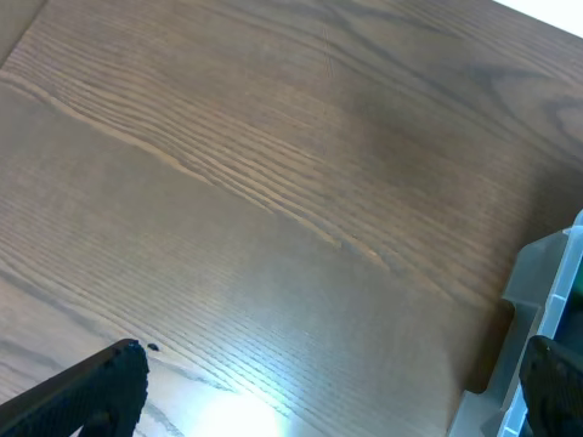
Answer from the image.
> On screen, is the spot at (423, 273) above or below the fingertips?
Above
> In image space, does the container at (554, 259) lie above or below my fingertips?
Above
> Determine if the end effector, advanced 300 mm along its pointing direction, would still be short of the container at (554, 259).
No
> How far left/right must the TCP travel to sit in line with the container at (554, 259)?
Right 187 mm
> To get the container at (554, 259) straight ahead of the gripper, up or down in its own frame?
Down
